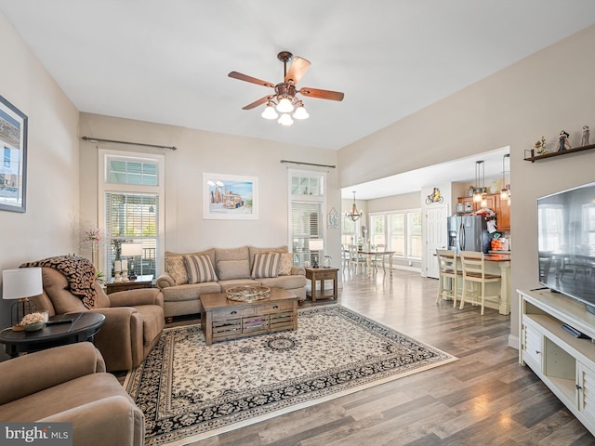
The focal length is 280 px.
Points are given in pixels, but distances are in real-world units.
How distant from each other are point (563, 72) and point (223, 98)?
12.5 feet

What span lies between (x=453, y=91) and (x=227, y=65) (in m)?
2.92

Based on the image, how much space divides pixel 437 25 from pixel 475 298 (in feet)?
14.2

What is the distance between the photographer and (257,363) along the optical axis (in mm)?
2762

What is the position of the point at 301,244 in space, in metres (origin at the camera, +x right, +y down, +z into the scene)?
(0.09, 0.47, 5.99)

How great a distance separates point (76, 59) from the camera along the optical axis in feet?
9.86

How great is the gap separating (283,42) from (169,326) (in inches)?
149

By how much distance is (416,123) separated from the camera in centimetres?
435

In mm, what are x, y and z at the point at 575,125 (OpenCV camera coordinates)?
(2663, -929, 2664)

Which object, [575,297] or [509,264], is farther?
[509,264]

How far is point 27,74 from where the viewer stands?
9.11 feet

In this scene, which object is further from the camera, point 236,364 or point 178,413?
point 236,364

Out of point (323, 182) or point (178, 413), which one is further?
point (323, 182)

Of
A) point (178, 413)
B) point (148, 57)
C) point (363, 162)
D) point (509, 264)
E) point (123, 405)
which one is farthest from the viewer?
point (363, 162)

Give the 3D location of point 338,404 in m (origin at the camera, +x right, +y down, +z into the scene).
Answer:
(0.32, 1.39, 2.13)

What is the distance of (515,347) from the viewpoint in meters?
3.07

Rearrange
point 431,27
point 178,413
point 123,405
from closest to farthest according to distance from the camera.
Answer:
point 123,405, point 178,413, point 431,27

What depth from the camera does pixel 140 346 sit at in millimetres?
2658

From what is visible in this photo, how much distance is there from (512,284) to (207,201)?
4.65 meters

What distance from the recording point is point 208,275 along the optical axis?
14.9 ft

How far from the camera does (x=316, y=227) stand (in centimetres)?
614

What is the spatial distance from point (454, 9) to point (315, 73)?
1433mm

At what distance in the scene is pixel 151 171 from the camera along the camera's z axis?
4750 millimetres
